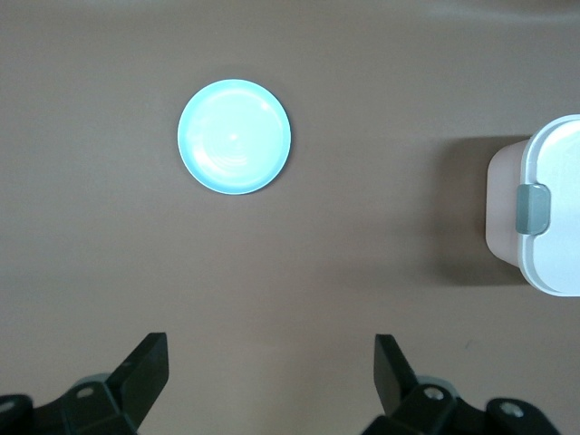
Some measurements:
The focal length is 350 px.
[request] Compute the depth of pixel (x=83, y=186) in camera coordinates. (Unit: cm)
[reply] approx. 60 centimetres
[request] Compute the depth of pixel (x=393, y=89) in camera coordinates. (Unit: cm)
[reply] approx. 58 centimetres
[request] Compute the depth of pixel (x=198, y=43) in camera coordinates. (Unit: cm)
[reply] approx. 58 centimetres
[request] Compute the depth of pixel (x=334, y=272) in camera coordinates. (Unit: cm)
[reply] approx. 61 centimetres
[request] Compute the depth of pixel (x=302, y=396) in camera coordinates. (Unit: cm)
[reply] approx. 64 centimetres
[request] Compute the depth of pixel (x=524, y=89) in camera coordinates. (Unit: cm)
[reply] approx. 58 centimetres
